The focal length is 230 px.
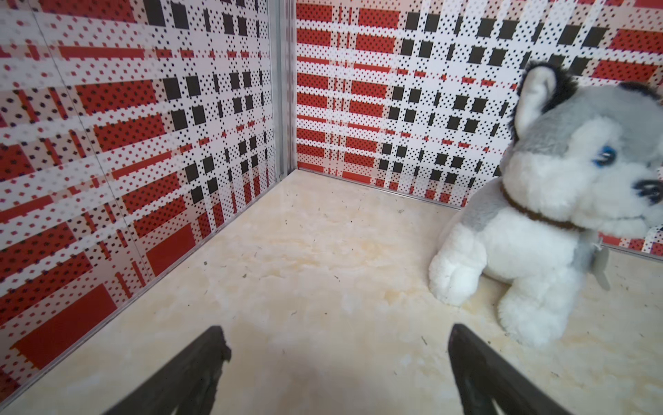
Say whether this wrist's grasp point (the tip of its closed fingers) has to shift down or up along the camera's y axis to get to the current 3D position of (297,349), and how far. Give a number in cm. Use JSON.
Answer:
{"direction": "down", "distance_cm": 7.4}

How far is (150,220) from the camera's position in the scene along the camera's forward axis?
29.2 centimetres

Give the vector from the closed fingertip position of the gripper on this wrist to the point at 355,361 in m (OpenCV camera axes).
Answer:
(0.018, 0.082, 0.116)

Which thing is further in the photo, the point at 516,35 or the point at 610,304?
the point at 516,35

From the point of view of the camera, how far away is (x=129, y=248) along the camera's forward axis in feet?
0.90

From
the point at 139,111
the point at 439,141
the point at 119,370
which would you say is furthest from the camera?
the point at 439,141

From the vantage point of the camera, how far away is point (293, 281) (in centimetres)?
27.7

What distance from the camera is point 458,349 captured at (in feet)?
0.29

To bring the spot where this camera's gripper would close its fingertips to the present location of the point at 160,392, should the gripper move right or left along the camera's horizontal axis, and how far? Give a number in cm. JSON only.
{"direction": "left", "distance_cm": 4.8}

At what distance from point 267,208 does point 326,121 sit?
22.3cm

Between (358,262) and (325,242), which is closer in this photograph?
(358,262)

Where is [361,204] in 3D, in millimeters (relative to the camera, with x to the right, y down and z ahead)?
(49, -1, 428)

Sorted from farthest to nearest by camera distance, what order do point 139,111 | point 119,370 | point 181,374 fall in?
1. point 139,111
2. point 119,370
3. point 181,374

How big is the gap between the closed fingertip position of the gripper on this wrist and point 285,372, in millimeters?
139

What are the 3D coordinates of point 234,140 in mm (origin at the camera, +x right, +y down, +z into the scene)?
(-171, -104, 397)

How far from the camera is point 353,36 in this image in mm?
413

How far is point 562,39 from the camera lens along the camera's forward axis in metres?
0.34

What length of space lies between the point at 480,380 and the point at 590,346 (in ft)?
0.95

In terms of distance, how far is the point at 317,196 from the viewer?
17.28 inches

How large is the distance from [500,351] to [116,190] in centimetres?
42.5

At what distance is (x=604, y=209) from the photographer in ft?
0.56

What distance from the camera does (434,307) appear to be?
0.26m

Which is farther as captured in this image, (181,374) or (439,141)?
(439,141)

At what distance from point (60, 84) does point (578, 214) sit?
0.43 meters

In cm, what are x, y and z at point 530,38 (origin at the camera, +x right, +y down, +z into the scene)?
(29.3, -23.3, 34.8)

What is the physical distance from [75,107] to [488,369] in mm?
329

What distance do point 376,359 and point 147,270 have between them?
0.30m
